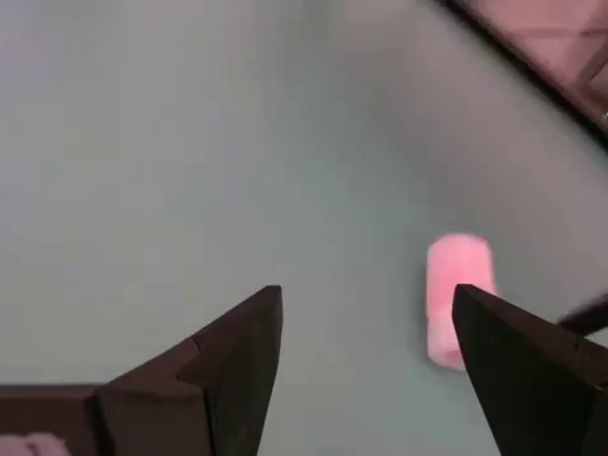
* **estimated depth of the point at x=98, y=38 (m):** 0.282
* **range the point at x=276, y=265 to the point at x=100, y=37 (m):** 0.206
* **the point at x=347, y=215 depth estimate (m):** 0.239
* **depth at the point at x=100, y=37 (m):** 0.284
* **the point at x=98, y=38–the point at x=237, y=93 distance (m):** 0.099
